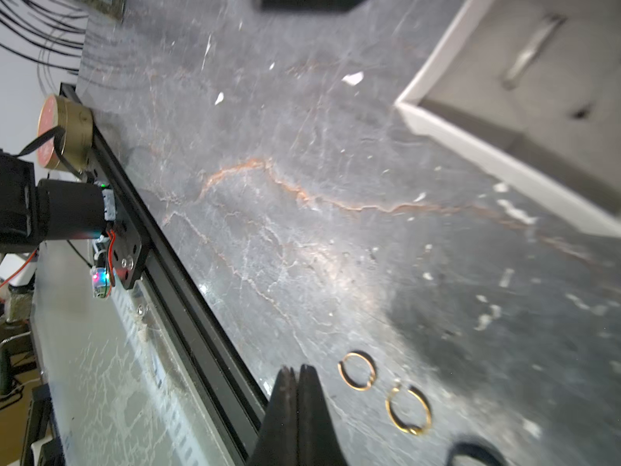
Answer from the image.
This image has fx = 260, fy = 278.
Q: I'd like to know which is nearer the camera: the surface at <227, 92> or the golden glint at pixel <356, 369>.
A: the golden glint at pixel <356, 369>
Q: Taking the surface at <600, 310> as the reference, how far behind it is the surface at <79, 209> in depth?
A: 17.4 centimetres
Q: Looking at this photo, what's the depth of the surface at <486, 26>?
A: 11.1 centimetres
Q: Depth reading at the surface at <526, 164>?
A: 10.5 centimetres
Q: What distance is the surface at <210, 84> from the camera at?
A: 21.2 centimetres
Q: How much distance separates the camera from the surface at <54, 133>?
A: 27.7 centimetres
